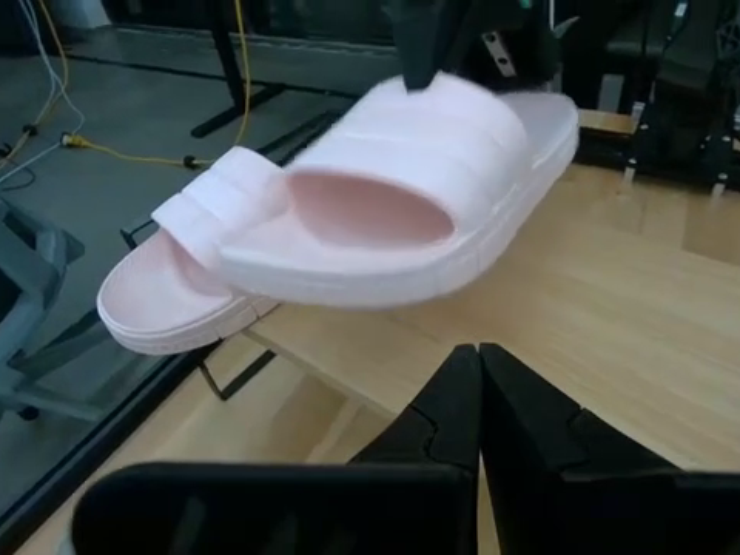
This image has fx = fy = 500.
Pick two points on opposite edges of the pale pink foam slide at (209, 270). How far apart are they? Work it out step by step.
True span ~ 9.0 cm
Edge pixels: (159, 206), (252, 323)
Span in the image = sqrt((252 - 159)**2 + (323 - 206)**2) = 149 px
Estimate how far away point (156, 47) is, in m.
4.337
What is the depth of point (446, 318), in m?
0.294
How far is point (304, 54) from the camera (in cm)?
394.3
